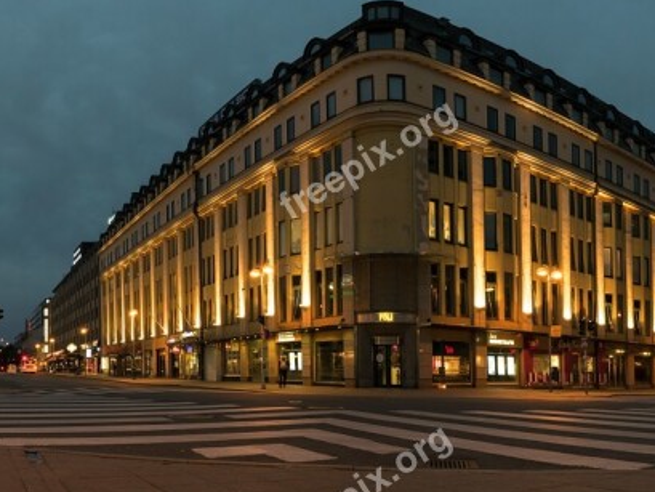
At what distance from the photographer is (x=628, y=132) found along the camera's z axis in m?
67.2

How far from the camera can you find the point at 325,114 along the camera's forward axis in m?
48.9

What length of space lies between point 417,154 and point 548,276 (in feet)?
39.2

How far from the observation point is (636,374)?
2574 inches

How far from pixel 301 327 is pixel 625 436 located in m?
35.7

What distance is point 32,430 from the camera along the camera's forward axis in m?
16.4

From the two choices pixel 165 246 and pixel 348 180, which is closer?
pixel 348 180

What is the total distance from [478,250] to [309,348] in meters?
10.6

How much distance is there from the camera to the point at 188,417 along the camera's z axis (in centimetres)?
2048

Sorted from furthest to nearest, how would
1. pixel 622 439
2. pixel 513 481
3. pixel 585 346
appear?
pixel 585 346 → pixel 622 439 → pixel 513 481

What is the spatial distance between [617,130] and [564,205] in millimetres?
13067

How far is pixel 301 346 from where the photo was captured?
5191cm

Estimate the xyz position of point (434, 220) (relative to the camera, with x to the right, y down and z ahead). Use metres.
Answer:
(5.43, -1.29, 46.31)

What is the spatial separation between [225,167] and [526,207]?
76.6ft

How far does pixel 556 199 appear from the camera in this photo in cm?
5535

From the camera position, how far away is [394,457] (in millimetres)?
12330

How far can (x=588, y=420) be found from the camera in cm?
1961

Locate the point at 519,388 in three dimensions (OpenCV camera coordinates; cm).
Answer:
(991, 735, 4712)

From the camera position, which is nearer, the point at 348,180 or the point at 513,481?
the point at 513,481

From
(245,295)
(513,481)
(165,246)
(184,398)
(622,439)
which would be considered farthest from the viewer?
(165,246)

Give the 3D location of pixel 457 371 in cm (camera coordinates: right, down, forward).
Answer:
(670, 645, 4740)

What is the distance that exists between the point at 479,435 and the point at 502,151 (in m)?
35.5

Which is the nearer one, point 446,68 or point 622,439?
point 622,439
